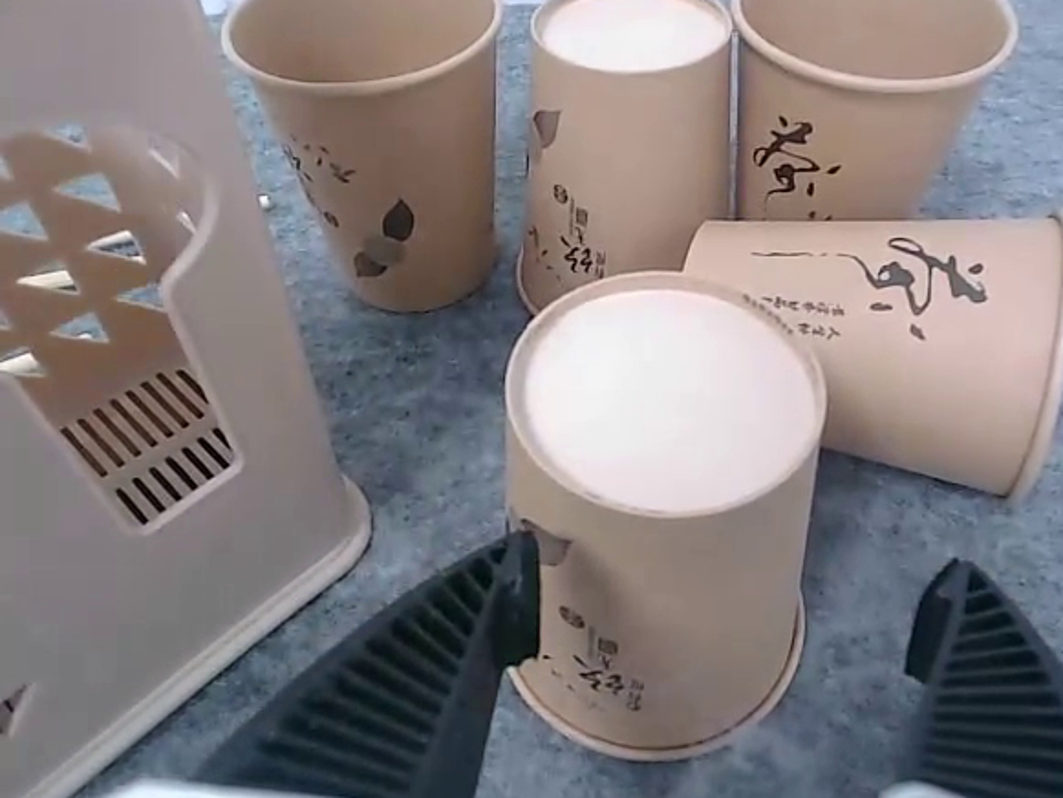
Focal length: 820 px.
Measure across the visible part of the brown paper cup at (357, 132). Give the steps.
Physical size ≈ 5.7 cm
Endpoints: (272, 131), (492, 136)
Size in pixels = √((492 − 272)² + (136 − 131)²) = 220 px
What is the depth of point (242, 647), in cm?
19.2
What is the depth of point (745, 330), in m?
0.151
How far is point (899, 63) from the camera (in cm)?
25.8
